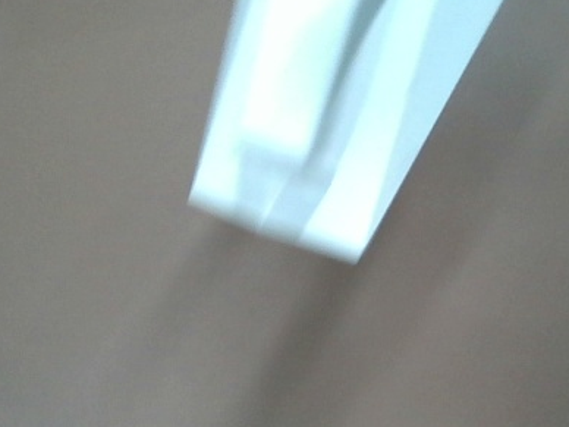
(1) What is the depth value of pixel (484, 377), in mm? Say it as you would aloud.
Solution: five hundred sixty-five millimetres
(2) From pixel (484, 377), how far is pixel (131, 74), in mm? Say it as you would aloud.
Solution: four hundred ninety-three millimetres
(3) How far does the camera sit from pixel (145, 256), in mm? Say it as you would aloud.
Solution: five hundred ninety-seven millimetres
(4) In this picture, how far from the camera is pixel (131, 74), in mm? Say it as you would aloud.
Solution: six hundred thirty-five millimetres
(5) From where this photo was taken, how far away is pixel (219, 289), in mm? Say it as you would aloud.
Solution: five hundred eighty-nine millimetres
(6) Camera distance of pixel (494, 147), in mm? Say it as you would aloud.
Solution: six hundred fourteen millimetres
